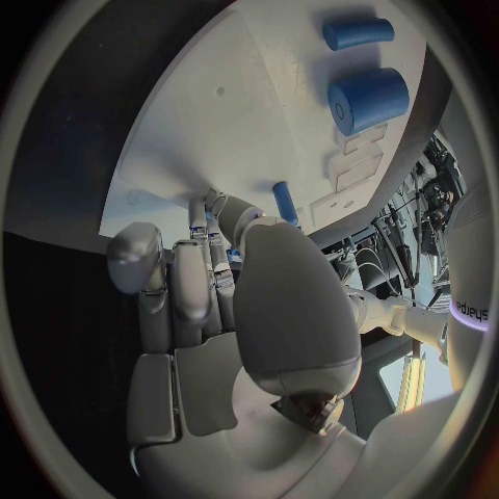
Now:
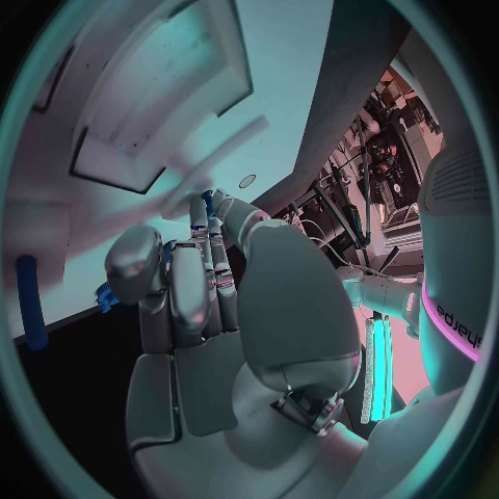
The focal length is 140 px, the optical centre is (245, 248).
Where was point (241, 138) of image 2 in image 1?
[358, 184]
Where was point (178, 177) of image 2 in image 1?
[331, 192]
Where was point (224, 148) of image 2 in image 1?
[351, 186]
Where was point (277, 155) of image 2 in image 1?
[364, 194]
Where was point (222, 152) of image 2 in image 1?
[350, 188]
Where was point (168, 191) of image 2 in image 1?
[323, 197]
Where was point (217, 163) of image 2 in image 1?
[346, 192]
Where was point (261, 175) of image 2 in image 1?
[353, 203]
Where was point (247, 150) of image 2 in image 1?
[357, 189]
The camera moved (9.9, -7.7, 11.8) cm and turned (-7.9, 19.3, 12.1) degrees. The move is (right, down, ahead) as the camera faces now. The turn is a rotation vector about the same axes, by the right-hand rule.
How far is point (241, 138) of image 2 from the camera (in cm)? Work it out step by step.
In image 1: (358, 184)
Lens distortion: too large to triangulate
Depth ≈ 9.3 cm
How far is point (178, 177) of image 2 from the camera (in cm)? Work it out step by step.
In image 1: (331, 192)
Lens distortion: too large to triangulate
Depth ≈ 9.3 cm
